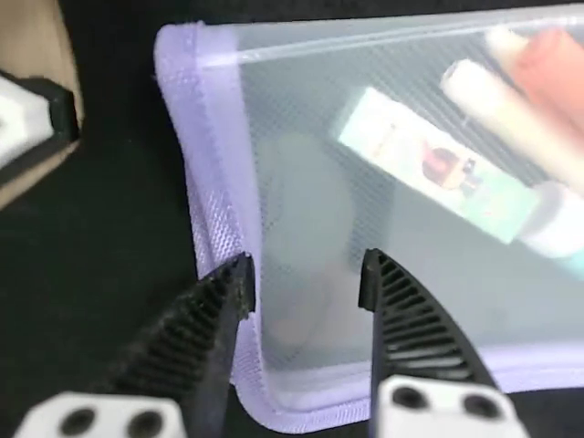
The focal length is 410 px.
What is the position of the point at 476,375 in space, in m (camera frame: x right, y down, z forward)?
(0.034, 0.030, 0.080)

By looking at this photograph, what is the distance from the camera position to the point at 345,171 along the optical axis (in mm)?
139

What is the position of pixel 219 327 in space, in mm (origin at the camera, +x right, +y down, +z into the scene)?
(-20, 27, 104)

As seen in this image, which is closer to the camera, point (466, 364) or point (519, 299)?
point (466, 364)

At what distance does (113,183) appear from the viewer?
0.122 metres

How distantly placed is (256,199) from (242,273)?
0.026 metres

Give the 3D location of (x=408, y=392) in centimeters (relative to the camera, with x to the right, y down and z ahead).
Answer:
(2.0, 3.2, 7.6)

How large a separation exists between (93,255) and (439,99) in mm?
120

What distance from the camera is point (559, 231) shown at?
15.3 centimetres

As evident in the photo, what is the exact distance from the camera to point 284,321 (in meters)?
0.157

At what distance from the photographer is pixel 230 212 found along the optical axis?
131mm

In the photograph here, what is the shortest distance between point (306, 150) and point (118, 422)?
91mm

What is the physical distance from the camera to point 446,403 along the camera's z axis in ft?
0.238

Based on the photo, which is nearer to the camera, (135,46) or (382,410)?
(382,410)

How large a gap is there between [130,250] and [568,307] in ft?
0.548

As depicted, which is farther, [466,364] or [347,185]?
[347,185]

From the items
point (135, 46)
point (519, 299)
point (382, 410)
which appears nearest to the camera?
point (382, 410)

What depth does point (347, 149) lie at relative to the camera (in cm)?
13.6

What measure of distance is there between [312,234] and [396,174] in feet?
0.117

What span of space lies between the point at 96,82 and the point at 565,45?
0.140 metres

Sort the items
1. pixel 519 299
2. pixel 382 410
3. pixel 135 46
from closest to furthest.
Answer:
pixel 382 410 < pixel 135 46 < pixel 519 299

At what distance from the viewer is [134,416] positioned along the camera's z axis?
7.6cm

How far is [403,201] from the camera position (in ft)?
0.476
